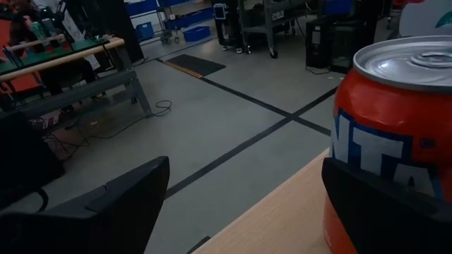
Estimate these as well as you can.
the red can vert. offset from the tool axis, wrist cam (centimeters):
up: 2.6
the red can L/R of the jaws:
right
